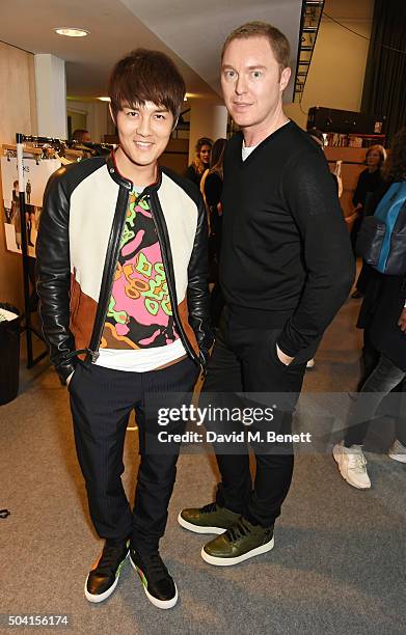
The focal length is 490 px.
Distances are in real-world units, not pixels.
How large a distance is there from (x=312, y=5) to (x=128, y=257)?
2360 mm

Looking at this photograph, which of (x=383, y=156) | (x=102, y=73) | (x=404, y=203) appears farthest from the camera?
(x=383, y=156)

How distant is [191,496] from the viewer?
2.03m

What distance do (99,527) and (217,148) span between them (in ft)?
8.59

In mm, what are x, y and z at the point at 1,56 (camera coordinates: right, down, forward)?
(-1340, -1737, 3227)

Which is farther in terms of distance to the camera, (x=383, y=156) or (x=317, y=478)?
(x=383, y=156)

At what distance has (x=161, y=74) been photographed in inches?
44.9

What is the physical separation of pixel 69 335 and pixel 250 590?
3.36ft

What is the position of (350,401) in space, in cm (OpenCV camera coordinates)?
(90, 51, 296)

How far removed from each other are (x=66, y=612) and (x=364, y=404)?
143 centimetres

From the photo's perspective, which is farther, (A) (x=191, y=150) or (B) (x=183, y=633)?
(A) (x=191, y=150)

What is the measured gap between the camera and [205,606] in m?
1.52

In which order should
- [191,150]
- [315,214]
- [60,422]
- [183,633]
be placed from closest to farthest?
[315,214] → [183,633] → [60,422] → [191,150]

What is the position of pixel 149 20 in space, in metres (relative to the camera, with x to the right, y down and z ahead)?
(-0.30, -1.64, 2.68)

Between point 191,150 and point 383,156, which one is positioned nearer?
point 383,156

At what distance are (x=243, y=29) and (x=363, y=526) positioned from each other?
177 centimetres

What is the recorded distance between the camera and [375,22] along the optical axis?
966cm

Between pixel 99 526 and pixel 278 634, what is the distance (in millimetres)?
623

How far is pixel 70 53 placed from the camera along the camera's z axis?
3613mm

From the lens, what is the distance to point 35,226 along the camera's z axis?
2852 millimetres

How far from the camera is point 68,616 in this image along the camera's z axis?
1456 mm

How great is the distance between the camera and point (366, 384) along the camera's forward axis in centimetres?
218

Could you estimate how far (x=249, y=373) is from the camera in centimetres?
146
